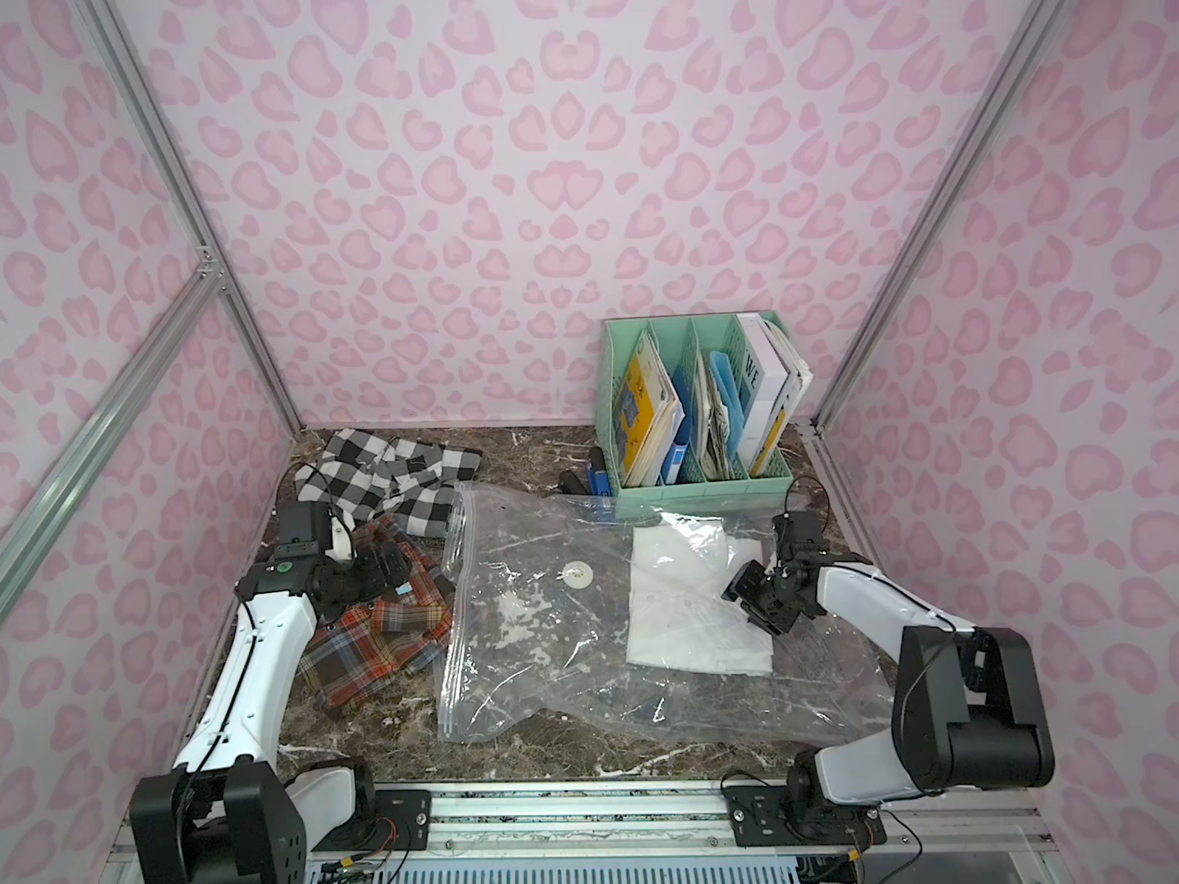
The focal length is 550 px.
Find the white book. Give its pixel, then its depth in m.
(763, 418), 1.011 m
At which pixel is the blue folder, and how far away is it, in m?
(726, 388), 0.946 m
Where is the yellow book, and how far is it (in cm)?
(648, 411), 95.7 cm
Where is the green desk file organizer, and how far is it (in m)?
(687, 409), 0.894 m
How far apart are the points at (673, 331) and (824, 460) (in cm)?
45.6
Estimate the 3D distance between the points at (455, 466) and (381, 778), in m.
0.57
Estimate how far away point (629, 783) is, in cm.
78.9
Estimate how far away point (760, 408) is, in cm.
99.4
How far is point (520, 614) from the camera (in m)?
0.95
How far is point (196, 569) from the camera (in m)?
0.92
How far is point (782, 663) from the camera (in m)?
0.88
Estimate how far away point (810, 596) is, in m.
0.67
